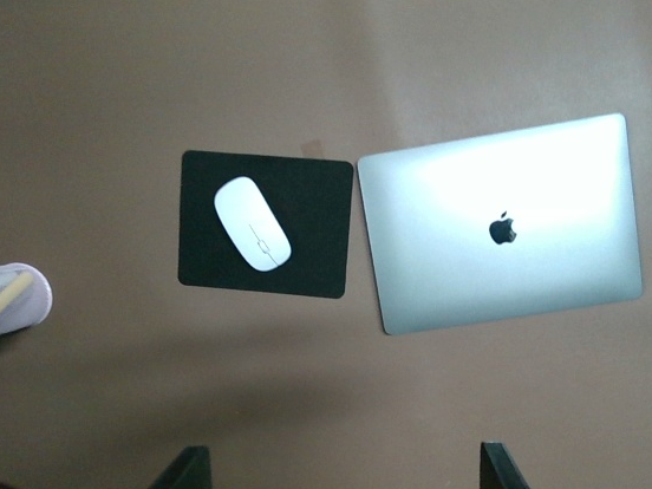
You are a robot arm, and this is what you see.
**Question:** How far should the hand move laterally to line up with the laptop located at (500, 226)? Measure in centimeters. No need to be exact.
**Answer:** Right: 15 centimeters.

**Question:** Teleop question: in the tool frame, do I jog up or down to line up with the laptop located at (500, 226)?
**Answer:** Up.

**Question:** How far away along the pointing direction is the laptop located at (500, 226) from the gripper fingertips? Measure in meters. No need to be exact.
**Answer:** Approximately 0.37 meters.

